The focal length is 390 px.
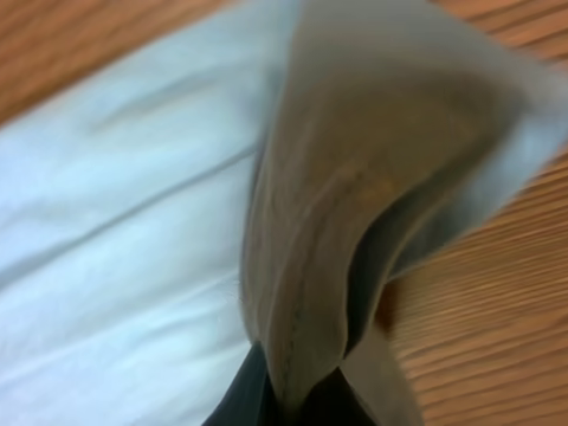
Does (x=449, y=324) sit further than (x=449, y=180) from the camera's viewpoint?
Yes

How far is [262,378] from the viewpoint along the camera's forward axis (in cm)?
6.8

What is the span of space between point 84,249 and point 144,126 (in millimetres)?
75

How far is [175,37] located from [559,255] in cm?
20.2

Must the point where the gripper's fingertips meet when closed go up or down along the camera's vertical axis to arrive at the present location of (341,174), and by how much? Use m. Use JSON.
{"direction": "up", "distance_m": 0.050}

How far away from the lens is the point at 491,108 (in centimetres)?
15.2

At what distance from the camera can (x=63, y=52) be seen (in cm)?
16.8

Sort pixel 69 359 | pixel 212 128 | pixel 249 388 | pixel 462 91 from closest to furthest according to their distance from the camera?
pixel 249 388
pixel 462 91
pixel 212 128
pixel 69 359

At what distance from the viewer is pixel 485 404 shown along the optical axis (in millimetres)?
214

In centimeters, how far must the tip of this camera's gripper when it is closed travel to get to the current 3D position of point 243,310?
11.3

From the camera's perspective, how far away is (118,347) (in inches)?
8.67

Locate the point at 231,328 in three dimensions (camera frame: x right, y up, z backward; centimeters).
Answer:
(-2.9, -6.3, -21.0)

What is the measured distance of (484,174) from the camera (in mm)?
162

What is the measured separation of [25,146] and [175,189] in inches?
2.93

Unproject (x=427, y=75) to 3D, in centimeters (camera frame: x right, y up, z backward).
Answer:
(5.6, 5.4, -14.9)

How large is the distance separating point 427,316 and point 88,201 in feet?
0.596

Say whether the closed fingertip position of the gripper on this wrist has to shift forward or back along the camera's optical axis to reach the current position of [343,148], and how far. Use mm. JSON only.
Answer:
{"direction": "forward", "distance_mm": 58}

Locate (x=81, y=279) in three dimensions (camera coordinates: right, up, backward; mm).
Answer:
(-109, -36, -207)

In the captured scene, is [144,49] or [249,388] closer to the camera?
[249,388]

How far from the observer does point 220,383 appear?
0.733 ft

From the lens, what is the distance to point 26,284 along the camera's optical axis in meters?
0.211

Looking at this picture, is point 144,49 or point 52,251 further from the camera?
point 52,251

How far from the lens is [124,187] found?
187mm

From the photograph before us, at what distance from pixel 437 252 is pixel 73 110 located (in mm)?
183

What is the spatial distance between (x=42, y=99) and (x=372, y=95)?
14.9cm

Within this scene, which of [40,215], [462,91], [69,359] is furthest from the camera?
[69,359]

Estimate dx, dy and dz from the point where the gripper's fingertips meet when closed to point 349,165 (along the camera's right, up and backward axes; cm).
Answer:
(2.5, 5.4, -5.8)
